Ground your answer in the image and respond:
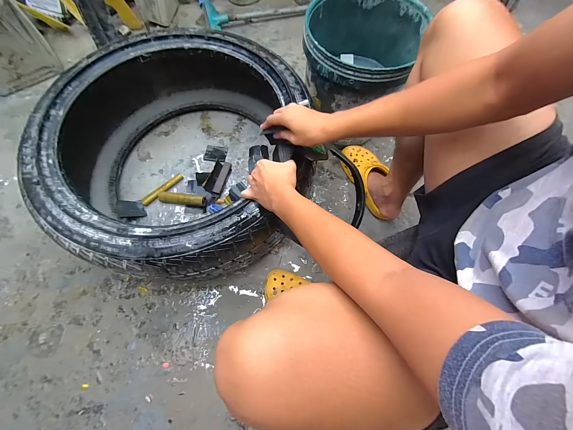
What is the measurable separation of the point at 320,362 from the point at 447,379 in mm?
93

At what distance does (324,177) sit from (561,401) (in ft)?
2.330

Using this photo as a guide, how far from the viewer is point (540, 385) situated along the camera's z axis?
0.379ft

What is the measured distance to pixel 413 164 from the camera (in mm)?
533

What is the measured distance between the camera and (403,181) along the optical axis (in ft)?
1.897

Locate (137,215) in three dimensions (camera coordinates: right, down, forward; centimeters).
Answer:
(-44.5, 0.2, 72.1)

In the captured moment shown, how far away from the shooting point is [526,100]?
0.274m

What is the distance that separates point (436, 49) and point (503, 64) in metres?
0.158

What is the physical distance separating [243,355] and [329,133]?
35.1 centimetres

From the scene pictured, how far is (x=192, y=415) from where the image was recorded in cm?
56.6

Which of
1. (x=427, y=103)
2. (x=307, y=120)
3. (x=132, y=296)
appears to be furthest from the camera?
(x=132, y=296)

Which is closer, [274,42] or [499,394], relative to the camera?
[499,394]

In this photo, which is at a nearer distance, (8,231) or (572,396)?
(572,396)

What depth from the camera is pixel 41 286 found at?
657 mm

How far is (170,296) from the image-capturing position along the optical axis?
2.134ft

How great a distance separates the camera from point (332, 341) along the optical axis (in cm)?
21.5

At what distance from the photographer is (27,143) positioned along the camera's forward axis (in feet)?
1.710

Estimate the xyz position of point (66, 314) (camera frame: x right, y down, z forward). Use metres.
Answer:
(-0.577, 0.261, 0.635)

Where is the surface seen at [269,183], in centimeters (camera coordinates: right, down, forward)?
(-3.0, -5.5, 42.2)

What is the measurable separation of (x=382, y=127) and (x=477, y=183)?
0.558 ft

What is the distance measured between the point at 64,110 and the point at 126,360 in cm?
62.5

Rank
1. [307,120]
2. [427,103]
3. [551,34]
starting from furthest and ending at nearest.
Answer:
[307,120] → [427,103] → [551,34]

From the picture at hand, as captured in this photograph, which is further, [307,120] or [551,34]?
[307,120]
